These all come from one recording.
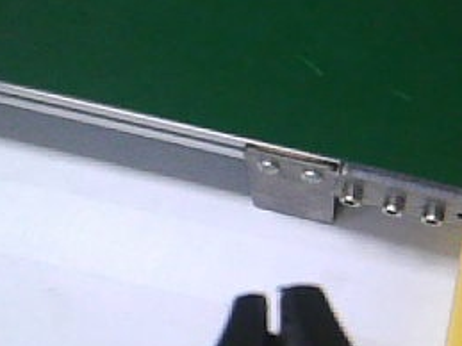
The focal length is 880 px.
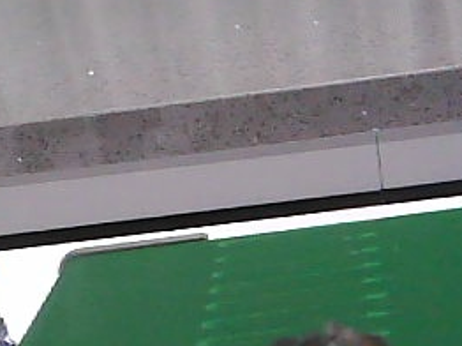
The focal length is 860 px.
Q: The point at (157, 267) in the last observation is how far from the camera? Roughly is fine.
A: Approximately 438 millimetres.
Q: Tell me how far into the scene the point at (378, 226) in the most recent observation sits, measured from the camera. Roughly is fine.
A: Close to 433 millimetres.
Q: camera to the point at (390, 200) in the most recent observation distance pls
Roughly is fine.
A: Depth: 628 millimetres.
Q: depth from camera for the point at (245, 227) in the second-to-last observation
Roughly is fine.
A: Looks like 365 millimetres.
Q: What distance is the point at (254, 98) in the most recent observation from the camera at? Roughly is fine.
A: 594 millimetres.
